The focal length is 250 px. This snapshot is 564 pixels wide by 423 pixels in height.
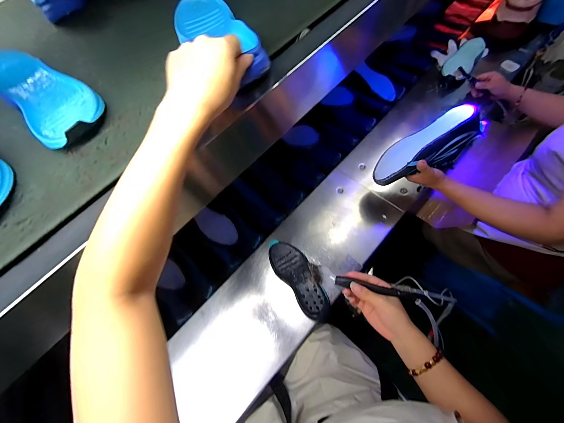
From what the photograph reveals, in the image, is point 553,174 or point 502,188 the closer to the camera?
point 553,174

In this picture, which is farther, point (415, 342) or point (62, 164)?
point (415, 342)

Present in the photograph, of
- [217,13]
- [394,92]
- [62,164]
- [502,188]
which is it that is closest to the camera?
[62,164]

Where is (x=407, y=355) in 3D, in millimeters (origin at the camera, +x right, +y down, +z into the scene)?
(195, 224, 388)

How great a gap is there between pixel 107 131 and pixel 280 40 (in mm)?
296

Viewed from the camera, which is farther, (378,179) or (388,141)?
(388,141)

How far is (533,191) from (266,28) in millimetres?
712

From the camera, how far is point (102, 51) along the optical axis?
0.481m

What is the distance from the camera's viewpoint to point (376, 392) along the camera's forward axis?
46.0 centimetres

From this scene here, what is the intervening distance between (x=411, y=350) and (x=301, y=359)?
278 millimetres

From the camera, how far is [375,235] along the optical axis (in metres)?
0.669

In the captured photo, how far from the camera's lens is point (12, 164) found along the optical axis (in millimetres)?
348

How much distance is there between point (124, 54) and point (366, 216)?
0.664 meters

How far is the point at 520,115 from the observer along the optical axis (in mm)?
861

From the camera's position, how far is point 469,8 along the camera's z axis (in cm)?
112.1

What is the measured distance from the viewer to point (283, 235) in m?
0.705

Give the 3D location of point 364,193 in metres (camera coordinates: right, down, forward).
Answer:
(0.243, -0.053, 0.731)

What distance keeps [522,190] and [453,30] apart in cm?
85.1

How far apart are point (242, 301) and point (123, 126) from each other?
46.2 cm

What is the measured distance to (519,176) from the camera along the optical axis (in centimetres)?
65.3

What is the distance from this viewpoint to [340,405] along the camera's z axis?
43.8 cm

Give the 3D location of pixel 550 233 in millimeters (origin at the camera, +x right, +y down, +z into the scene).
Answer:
(532, 44, 494)

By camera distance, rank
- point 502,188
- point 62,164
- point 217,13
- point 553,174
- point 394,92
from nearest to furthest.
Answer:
point 62,164, point 217,13, point 553,174, point 502,188, point 394,92
